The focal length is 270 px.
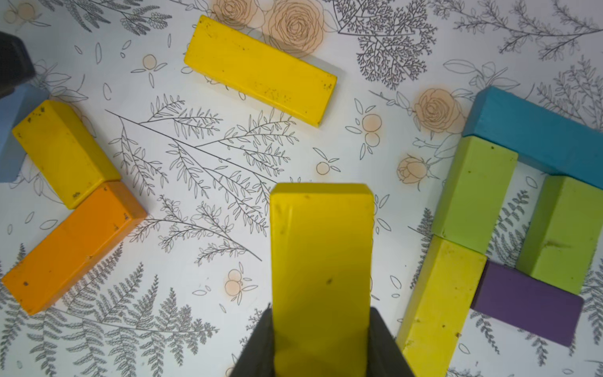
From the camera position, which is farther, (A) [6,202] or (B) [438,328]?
(A) [6,202]

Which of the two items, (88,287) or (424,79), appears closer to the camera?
(424,79)

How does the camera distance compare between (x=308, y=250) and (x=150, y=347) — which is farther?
(x=150, y=347)

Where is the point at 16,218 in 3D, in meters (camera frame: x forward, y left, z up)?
(0.189, 0.188, -0.018)

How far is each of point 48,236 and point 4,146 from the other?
59 mm

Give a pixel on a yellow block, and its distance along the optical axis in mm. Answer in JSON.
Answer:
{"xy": [321, 260], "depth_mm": 79}

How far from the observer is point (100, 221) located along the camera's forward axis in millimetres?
170

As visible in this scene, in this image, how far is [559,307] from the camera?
0.15m

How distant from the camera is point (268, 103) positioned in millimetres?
163

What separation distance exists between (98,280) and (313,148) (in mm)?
163

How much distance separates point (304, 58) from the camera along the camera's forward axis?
170 mm

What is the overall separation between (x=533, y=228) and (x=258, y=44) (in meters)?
0.20

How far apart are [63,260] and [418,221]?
0.22 m

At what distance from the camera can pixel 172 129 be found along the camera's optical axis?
178mm

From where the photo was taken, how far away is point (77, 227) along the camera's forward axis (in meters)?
0.17

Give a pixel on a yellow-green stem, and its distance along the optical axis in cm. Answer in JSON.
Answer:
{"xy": [440, 314], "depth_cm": 15.7}

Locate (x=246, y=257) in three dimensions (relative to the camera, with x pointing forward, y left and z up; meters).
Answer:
(0.179, 0.035, -0.041)

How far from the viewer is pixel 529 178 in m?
0.16

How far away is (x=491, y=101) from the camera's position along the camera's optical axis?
5.86 inches
